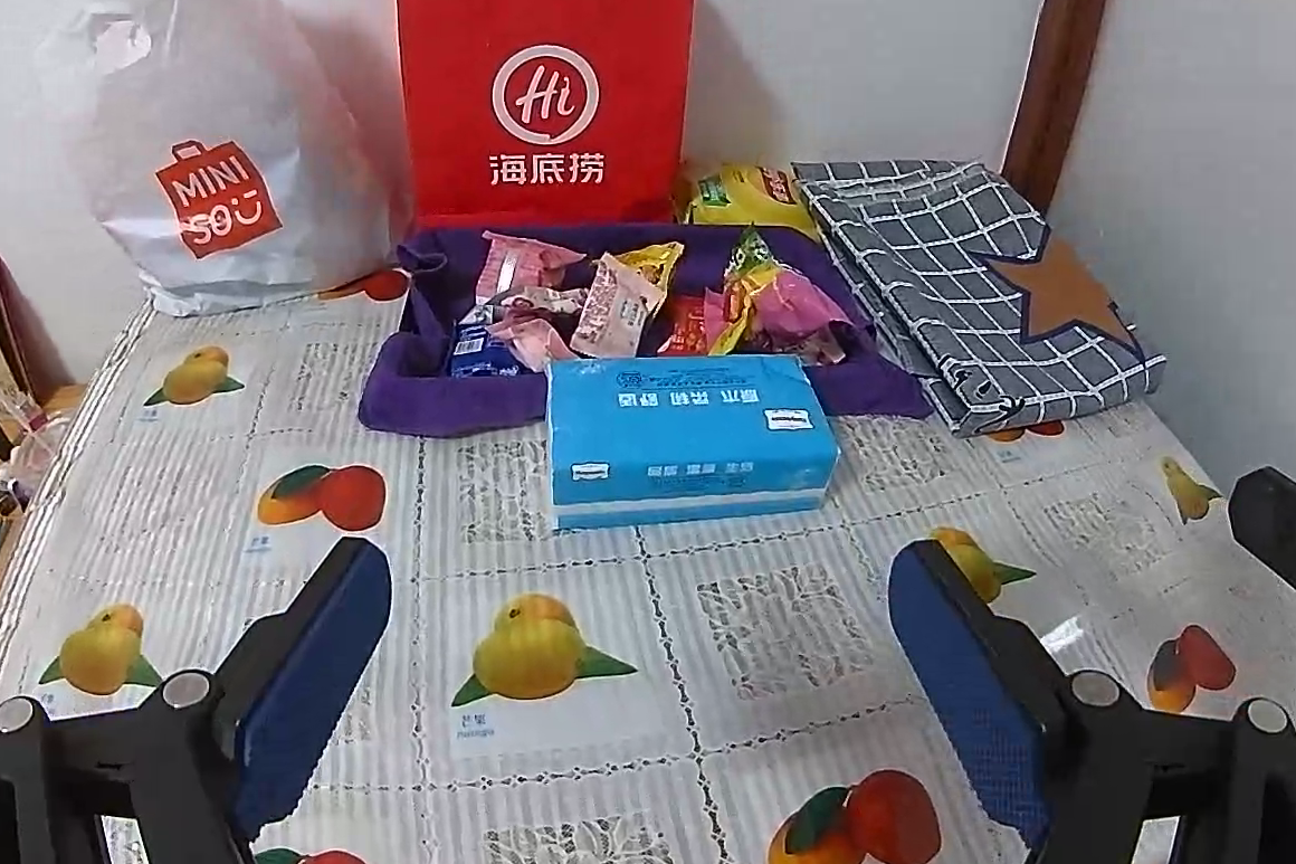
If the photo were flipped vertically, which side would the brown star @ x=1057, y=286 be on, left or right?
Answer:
right
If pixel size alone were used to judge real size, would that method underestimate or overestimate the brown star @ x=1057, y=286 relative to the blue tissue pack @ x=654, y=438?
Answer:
underestimate
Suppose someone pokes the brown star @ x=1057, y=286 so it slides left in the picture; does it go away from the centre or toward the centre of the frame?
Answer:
toward the centre
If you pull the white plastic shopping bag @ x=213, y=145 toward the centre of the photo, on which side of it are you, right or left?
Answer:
right
